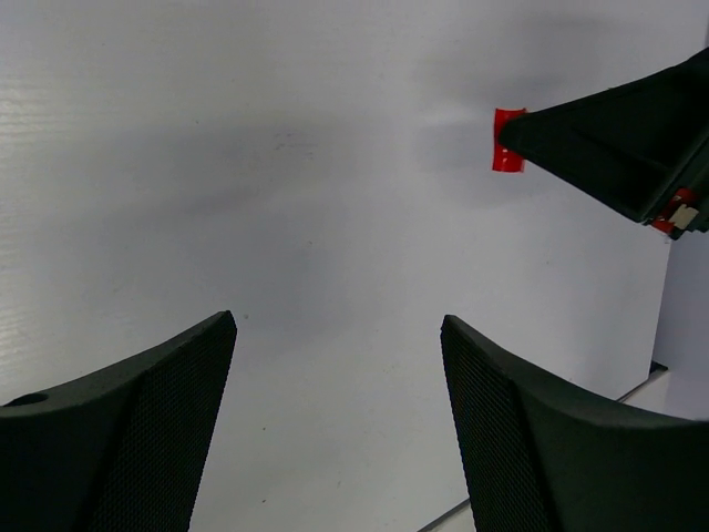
Query: Camera distance of point (x=440, y=110)? (in millimetres)
Result: 324 mm
Query: Nearer to camera: point (x=86, y=68), or point (x=646, y=417)?
Result: point (x=646, y=417)
Query: Depth of point (x=506, y=233) from the viewer? (in millimetres)
Result: 399 mm
